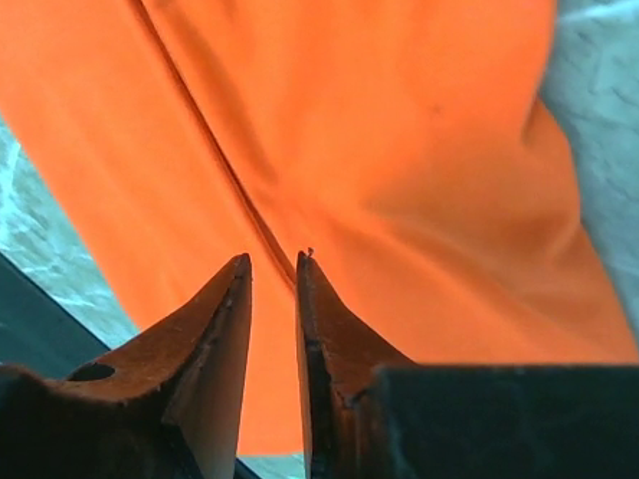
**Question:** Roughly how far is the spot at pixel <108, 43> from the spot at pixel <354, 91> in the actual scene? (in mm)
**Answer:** about 87 mm

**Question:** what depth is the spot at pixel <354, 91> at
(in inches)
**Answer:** about 6.4 in

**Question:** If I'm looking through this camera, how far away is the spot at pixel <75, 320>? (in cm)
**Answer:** about 31.7 cm

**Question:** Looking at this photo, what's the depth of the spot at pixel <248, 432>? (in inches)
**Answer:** about 12.3 in

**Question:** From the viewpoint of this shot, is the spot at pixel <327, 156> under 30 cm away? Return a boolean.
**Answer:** true

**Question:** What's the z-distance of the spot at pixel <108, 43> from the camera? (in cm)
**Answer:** about 18.2 cm

